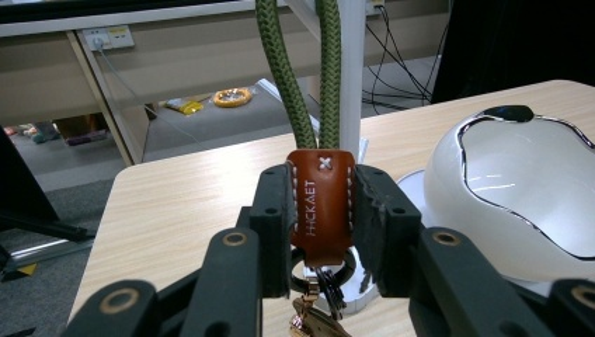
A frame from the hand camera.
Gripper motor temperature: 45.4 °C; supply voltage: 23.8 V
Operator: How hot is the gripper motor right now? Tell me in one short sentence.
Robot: The gripper motor is at 45.4 °C.
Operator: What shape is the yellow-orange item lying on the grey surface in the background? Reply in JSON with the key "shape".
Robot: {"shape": "round"}
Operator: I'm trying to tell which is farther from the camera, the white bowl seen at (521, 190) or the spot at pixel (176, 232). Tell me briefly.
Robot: My answer is the spot at pixel (176, 232).
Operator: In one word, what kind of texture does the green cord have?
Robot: Braided
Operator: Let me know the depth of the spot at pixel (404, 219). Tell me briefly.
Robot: I'd say 0.069 m.
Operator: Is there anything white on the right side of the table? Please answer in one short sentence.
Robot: Yes, there is a glossy white object on the right side of the table.
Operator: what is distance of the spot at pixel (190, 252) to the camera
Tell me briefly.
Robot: About 0.288 m from the camera.
